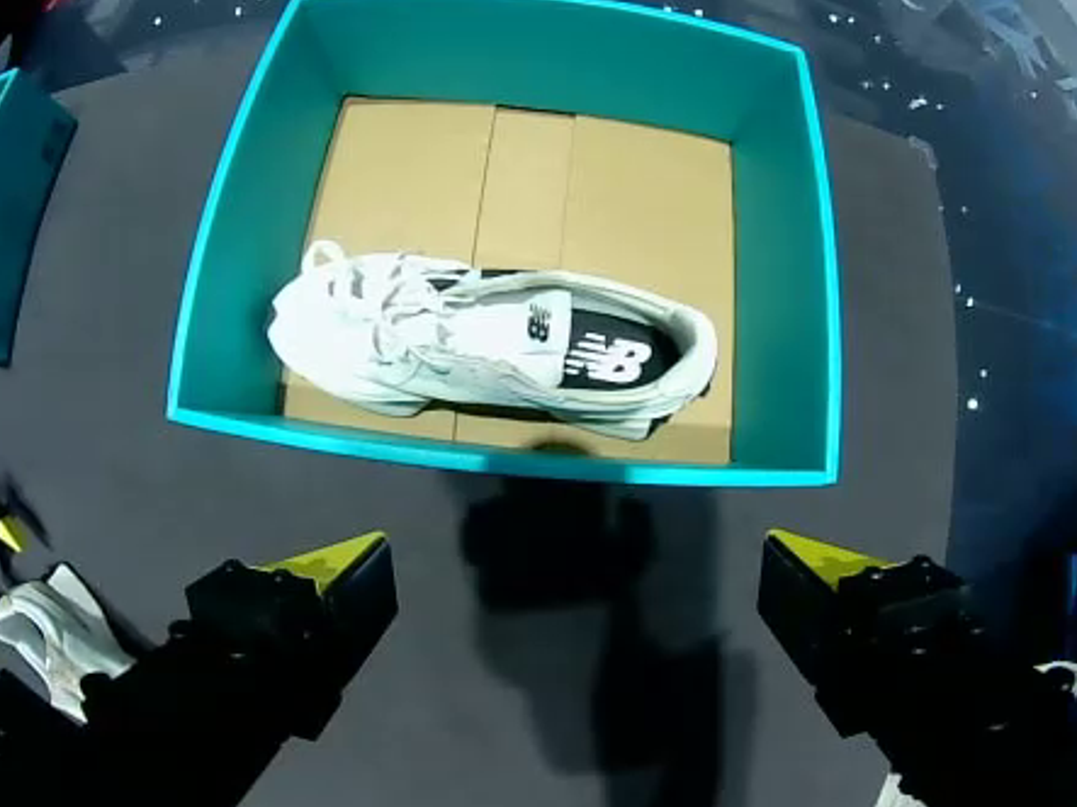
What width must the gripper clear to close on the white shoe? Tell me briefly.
About 8 centimetres across.

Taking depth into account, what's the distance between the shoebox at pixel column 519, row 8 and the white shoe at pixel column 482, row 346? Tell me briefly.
roughly 23 centimetres

